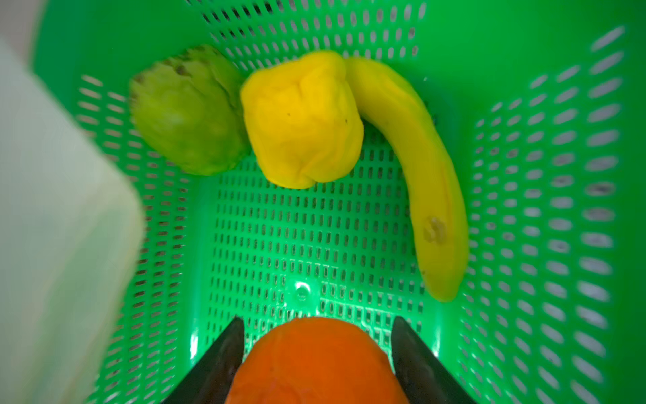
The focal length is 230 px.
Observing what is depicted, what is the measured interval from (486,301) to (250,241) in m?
0.167

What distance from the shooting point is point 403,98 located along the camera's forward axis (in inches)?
5.25

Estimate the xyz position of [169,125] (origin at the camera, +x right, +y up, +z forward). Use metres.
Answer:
(-0.093, 0.043, 0.140)

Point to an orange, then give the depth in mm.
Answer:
(315, 360), 66 mm

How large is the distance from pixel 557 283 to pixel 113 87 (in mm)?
252

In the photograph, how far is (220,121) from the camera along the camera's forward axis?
15.1 cm

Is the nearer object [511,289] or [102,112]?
[511,289]

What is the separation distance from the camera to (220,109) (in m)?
0.150

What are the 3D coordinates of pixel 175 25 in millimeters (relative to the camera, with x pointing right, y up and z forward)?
(-90, 103, 141)

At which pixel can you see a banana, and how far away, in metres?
(419, 167), 0.135 metres

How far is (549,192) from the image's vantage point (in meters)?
0.101

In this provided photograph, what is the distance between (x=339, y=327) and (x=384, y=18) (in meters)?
0.149

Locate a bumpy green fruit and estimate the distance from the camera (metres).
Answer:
(185, 112), 0.139 metres

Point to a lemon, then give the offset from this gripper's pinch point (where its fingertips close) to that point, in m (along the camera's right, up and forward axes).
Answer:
[300,119], offset (-0.008, 0.089, 0.020)

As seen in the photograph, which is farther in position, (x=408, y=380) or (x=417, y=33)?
(x=417, y=33)

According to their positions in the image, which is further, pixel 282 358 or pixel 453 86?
pixel 453 86

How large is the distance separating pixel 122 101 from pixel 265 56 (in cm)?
9.9

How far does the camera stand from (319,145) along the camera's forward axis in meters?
0.120

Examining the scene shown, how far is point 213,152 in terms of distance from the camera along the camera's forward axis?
15.9cm

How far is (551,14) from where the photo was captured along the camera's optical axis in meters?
0.091

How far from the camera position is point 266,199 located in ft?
0.617
